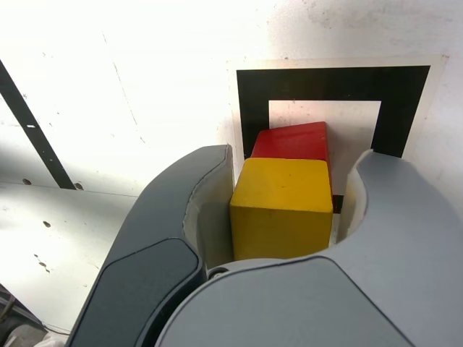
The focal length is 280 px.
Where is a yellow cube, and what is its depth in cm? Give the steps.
Location: (280, 204)
Edge pixels: (230, 209), (331, 205)
Apparent size = √((331 − 230)² + (209 − 205)²) = 101 px
Physical size ≈ 3.9 cm
Distance from the camera = focal length × physical size / apparent size = 280 × 3.9 / 101 = 10.8 cm
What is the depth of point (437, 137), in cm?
15.6
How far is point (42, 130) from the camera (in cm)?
23.1
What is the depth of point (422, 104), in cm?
14.8
